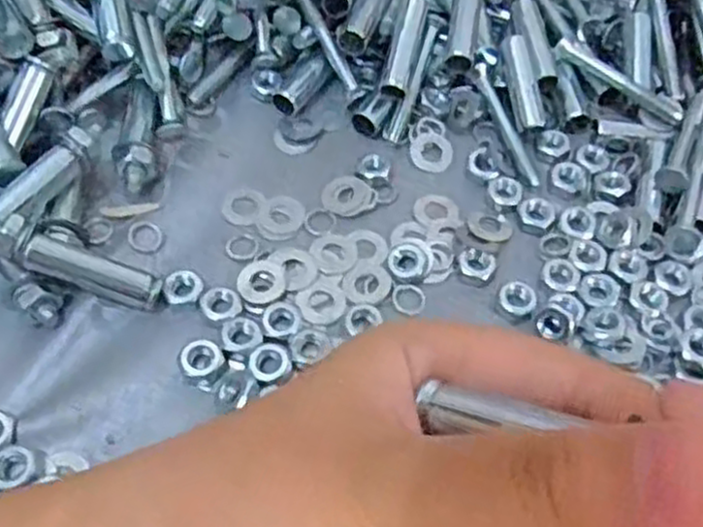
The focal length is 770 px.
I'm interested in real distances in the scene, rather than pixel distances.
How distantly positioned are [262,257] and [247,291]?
0.050ft

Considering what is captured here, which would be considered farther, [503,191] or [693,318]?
[503,191]

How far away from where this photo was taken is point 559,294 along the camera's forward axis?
0.256 metres

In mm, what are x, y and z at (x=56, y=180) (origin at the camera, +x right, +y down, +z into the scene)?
(-98, -28, 257)

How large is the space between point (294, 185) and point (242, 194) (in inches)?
0.75

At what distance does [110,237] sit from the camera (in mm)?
264

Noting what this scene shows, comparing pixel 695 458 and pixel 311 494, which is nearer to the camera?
pixel 695 458

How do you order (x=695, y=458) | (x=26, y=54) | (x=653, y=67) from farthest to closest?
1. (x=653, y=67)
2. (x=26, y=54)
3. (x=695, y=458)

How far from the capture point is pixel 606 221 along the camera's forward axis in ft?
0.890

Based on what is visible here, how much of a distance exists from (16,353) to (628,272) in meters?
0.203

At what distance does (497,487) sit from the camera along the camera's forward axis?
0.368ft

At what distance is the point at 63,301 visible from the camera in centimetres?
24.6

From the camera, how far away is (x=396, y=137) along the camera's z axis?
0.293 meters

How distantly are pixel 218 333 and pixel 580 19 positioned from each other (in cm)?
19.8

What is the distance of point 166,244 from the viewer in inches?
10.38

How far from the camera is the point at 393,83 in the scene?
0.289 m

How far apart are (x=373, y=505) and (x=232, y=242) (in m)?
0.159

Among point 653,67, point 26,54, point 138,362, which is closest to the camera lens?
point 138,362

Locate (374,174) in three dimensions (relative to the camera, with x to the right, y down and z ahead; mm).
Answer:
(9, -33, 284)

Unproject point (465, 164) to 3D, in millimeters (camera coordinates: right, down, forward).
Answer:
(43, -38, 290)

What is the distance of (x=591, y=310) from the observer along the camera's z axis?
0.253 meters

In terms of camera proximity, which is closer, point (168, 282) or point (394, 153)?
point (168, 282)
